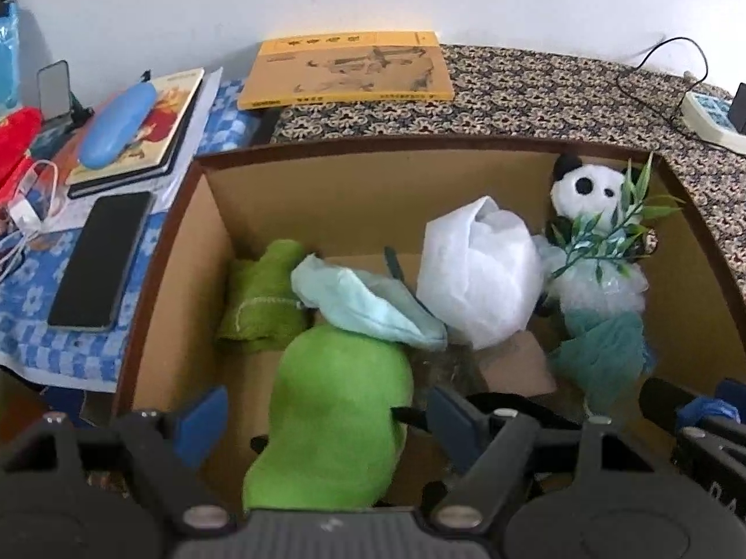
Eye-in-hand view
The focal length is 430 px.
Estimate the actual length of the pale cloth @ x=367, y=302.
[A] 88 mm
[B] 134 mm
Answer:
[A]
Identify whichever of the blue cloth @ x=2, y=319 and the green plush @ x=338, y=423 lies farther from the camera.
[A] the blue cloth
[B] the green plush
Answer:
[A]
Which object lies further away from the lens, the cardboard box @ x=205, y=227 or the pale cloth @ x=367, y=302?
[A] the pale cloth
[B] the cardboard box
Answer:
[B]
